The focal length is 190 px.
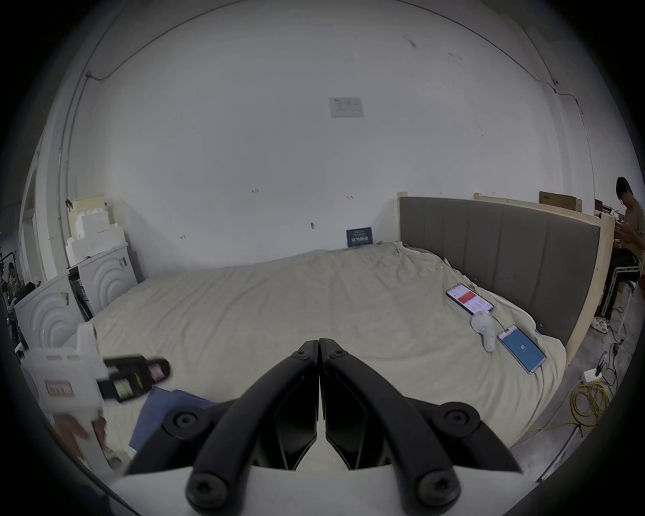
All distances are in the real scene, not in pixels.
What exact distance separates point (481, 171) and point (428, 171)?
63.9 centimetres

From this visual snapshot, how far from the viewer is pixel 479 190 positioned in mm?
1246

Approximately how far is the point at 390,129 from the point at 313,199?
2.456ft

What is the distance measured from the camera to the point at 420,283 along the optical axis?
2.106 feet

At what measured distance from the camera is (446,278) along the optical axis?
616 millimetres

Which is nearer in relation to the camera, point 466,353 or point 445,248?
point 466,353

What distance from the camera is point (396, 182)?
1.196 m

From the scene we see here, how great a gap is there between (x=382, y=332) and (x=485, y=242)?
0.449m

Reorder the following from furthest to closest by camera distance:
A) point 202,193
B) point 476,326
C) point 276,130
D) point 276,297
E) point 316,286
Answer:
point 202,193
point 276,130
point 316,286
point 276,297
point 476,326

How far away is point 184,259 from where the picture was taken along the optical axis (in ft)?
4.050

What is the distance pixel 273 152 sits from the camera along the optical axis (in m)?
1.084

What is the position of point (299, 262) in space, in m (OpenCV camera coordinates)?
(-0.129, 0.023, 1.069)

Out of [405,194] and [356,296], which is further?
[405,194]

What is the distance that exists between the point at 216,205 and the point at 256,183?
12.54 inches

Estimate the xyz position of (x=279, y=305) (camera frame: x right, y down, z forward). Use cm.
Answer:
(-15.3, 16.7, 64.9)

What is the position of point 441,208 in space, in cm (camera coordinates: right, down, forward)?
(51.2, -21.5, 70.3)

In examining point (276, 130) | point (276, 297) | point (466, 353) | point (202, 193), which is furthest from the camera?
point (202, 193)

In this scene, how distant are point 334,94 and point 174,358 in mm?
1601

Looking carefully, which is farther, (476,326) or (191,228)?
(191,228)

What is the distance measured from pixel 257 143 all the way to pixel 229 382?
49.98 inches

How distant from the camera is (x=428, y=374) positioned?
0.313m

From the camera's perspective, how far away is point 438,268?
69.5 cm

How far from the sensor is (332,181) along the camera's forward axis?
117.1cm
